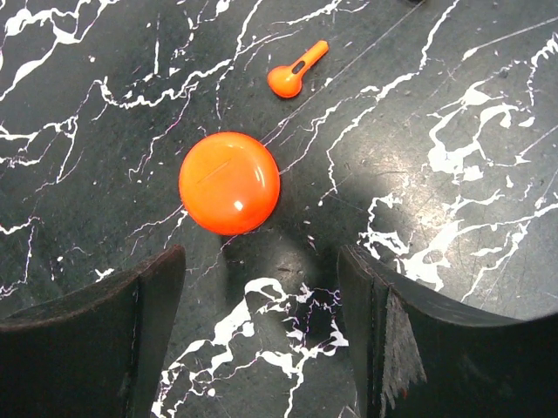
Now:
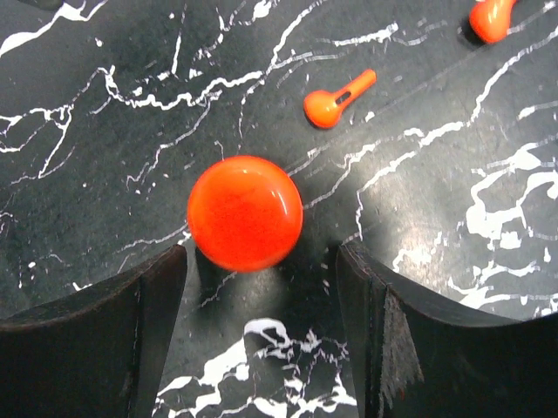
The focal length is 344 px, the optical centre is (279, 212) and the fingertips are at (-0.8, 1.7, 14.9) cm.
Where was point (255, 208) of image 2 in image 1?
[233, 176]
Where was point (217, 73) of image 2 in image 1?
[192, 67]
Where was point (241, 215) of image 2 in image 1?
[222, 184]
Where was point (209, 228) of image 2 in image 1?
[198, 199]
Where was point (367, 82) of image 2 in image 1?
[320, 50]
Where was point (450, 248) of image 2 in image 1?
[418, 189]
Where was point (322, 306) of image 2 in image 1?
[310, 259]
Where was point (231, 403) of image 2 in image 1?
[242, 359]
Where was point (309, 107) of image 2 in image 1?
[272, 81]
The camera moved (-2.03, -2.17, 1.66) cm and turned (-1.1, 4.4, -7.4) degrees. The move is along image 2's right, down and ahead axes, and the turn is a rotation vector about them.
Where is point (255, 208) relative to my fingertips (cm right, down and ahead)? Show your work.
In image 1: (233, 176)
Lens distortion: small
With the camera's turn undone = (233, 176) rotated by (1.1, -4.4, 7.4) degrees = (211, 161)
Parallax in y = 161 - 208 = -47 px
Pixels from centre = 161 - 212 = -51 px
Depth = (focal length · move down - pixels from centre · move ahead) / parallax = (344 · (-2.17) - (-51) · 1.66) / (-47) = (-746.48 - (-84.66)) / (-47) = -661.82 / (-47) = 14.1 cm
Right of the camera = (x - centre x) · depth / focal length = (255 - 279) · 14.1 / 344 = -1.0 cm
Down from the camera = (y - centre y) · depth / focal length = (208 - 212) · 14.1 / 344 = -0.2 cm
From the fingertips = (right, down, depth) - fingertips = (-1.0, -0.2, 14.1) - (-0.8, 1.7, 14.9) = (-0.2, -1.9, -0.8) cm
Between the fingers? no
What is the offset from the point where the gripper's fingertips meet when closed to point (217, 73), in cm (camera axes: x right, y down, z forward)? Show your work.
In image 1: (192, 67)
Lens distortion: small
With the camera's turn undone = (192, 67) rotated by (1.1, -4.4, 7.4) degrees = (183, 44)
Parallax in x = 183 - 217 = -34 px
Pixels from centre = 183 - 279 = -96 px
Depth = (focal length · move right - pixels from centre · move ahead) / parallax = (344 · (-2.03) - (-96) · 1.66) / (-34) = (-698.32 - (-159.36)) / (-34) = -538.96 / (-34) = 15.9 cm
Right of the camera = (x - centre x) · depth / focal length = (217 - 279) · 15.9 / 344 = -2.9 cm
Down from the camera = (y - centre y) · depth / focal length = (73 - 212) · 15.9 / 344 = -6.4 cm
From the fingertips = (right, down, depth) - fingertips = (-2.9, -6.4, 15.9) - (-0.8, 1.7, 14.9) = (-2.1, -8.1, 1.0) cm
Between the fingers? no
